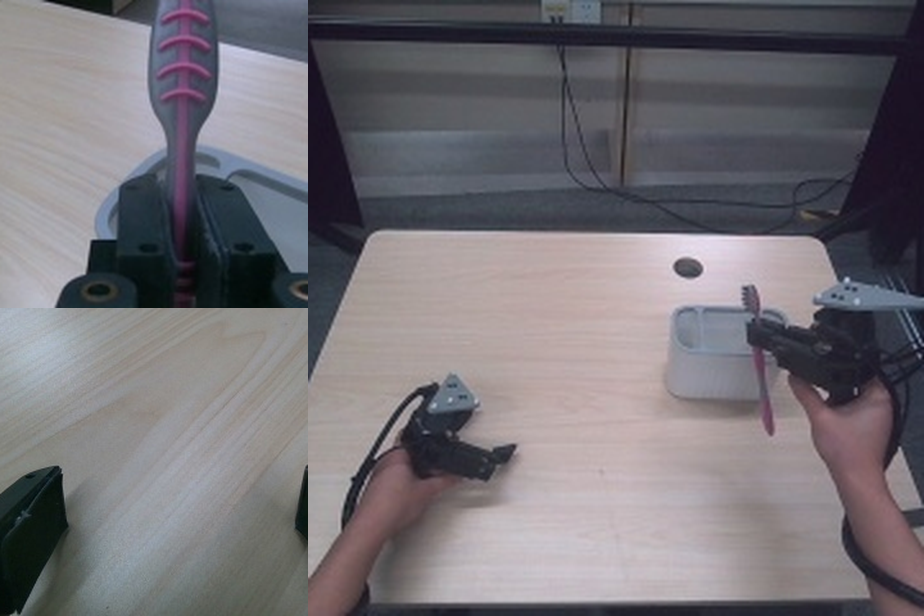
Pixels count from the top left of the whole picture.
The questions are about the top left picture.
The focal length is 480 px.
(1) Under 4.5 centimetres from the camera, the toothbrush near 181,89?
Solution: Nope
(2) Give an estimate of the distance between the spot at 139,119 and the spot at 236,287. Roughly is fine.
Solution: Roughly 38 centimetres
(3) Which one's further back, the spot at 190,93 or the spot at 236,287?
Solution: The spot at 190,93
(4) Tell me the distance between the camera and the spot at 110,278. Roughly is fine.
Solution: Roughly 7 centimetres
